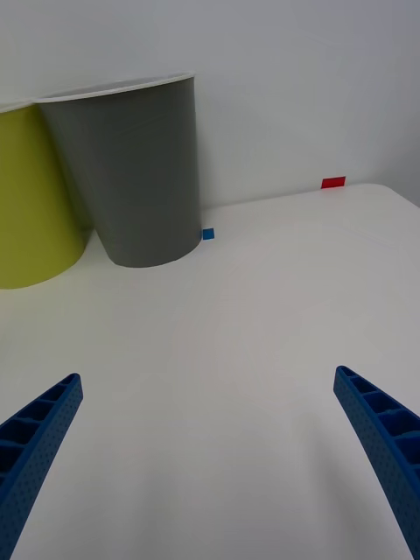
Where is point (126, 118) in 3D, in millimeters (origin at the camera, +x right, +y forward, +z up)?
(-92, 392, 188)

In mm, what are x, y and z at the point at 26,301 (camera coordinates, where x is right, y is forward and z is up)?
(-266, 507, -28)

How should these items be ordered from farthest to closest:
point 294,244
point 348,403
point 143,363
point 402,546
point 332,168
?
1. point 332,168
2. point 294,244
3. point 143,363
4. point 402,546
5. point 348,403

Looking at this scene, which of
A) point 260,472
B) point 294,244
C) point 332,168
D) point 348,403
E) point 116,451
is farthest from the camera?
point 332,168

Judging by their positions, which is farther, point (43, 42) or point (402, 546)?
point (43, 42)

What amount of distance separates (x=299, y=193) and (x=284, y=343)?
38.0cm

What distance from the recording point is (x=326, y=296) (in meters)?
0.390

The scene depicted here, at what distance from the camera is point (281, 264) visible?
0.459 m

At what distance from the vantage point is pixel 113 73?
535 millimetres

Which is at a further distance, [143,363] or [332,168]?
[332,168]

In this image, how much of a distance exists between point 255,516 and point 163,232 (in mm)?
364

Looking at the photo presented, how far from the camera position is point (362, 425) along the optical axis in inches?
4.91

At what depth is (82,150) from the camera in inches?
16.74

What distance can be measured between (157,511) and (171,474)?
26mm

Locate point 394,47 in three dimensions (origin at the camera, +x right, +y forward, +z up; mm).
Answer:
(275, 497, 344)

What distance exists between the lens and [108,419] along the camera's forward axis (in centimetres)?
31.4

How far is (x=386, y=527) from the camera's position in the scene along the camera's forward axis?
204 mm

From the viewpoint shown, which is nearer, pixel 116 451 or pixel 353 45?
pixel 116 451

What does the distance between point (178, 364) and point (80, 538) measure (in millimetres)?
162

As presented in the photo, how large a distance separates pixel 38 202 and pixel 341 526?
51.5 cm

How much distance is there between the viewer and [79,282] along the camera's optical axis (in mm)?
524

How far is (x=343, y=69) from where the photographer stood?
0.516m

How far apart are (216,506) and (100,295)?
1.060 feet
